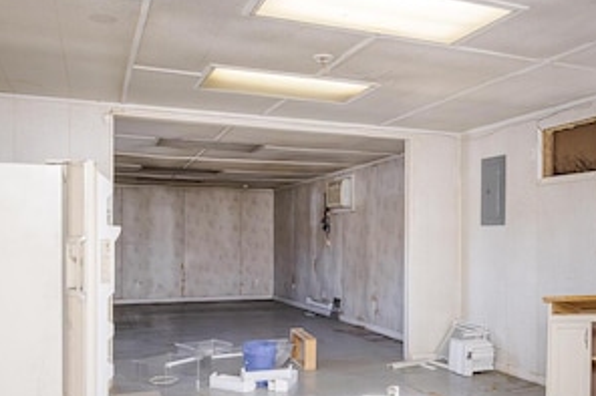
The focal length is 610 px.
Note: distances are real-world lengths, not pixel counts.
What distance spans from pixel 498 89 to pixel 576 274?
1696 millimetres

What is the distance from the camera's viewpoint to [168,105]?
216 inches

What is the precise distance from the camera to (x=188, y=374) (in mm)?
5881

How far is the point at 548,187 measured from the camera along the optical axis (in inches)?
208

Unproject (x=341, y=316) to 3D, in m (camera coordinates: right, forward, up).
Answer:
(0.72, 9.77, -1.95)

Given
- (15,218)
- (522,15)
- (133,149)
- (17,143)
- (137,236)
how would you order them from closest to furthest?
(522,15)
(15,218)
(17,143)
(133,149)
(137,236)

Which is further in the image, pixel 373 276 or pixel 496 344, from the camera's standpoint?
pixel 373 276

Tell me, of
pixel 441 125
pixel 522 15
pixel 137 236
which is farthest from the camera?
pixel 137 236

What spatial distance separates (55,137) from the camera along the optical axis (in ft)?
17.4

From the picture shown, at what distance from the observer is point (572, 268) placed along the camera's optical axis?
495 centimetres

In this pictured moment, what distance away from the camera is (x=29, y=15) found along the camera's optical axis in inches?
133

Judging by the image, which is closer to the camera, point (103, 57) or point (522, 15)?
point (522, 15)

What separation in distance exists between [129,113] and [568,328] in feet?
13.1

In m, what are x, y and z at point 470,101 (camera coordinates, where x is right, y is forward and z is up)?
(1.47, 5.11, 0.81)

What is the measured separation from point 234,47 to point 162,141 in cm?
365

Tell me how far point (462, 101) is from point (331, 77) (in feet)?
4.24

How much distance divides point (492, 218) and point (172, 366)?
3.58 meters

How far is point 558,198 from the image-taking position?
203 inches

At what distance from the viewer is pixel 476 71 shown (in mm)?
4213

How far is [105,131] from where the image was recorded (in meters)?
5.42

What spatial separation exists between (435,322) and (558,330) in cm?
235

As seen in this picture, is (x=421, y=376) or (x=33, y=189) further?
(x=421, y=376)

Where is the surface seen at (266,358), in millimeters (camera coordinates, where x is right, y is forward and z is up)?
(-271, 5464, -1469)
